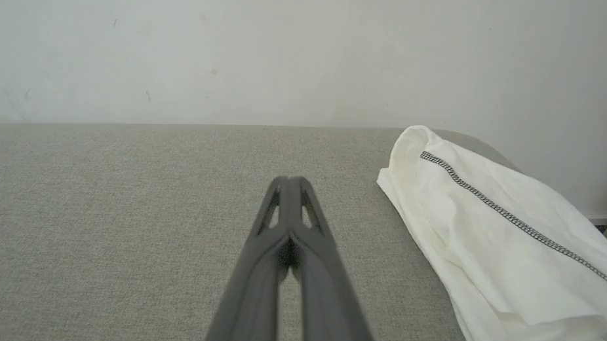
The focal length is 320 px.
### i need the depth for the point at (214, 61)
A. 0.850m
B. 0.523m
B.

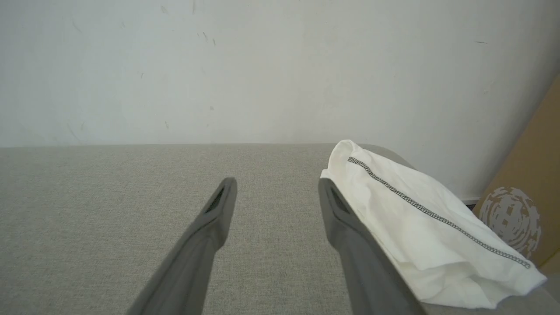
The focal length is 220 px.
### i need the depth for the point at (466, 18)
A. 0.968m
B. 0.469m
B.

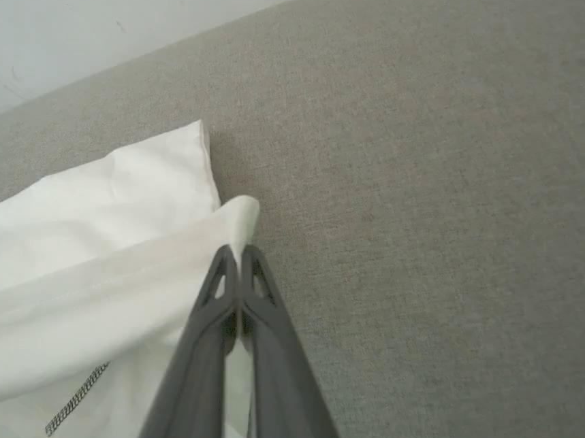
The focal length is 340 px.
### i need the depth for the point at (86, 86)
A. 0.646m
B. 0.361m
B.

